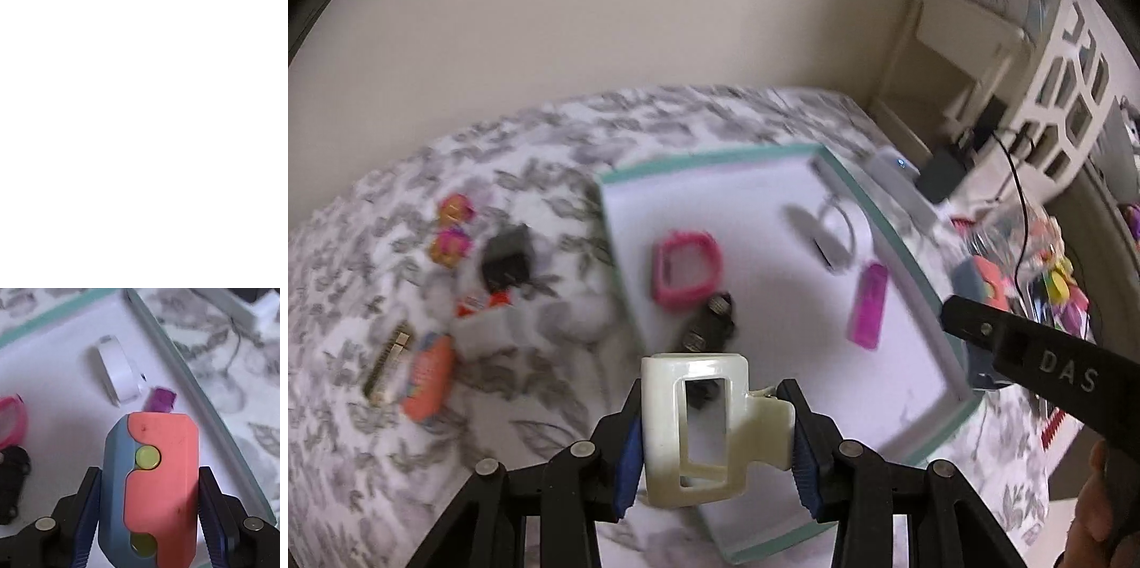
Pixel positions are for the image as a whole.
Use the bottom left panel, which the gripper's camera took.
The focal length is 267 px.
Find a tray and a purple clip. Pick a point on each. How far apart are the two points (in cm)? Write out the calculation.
Tray: at (50, 324), depth: about 28.8 cm
Purple clip: at (163, 399), depth: about 22.7 cm
Offset across the image: about 15.4 cm
Depth offset = 28.8 - 22.7 = 6.1 cm
Distance = sqrt(offset across the image^2 + depth offset^2) = sqrt(15.4^2 + 6.1^2) = 16.6 cm
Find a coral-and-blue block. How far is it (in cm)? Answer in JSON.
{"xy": [156, 489], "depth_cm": 10.3}
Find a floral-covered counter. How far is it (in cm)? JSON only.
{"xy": [271, 445], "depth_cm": 21.0}
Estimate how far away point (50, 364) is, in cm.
27.4
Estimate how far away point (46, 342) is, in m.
0.29
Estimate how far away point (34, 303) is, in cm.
32.9
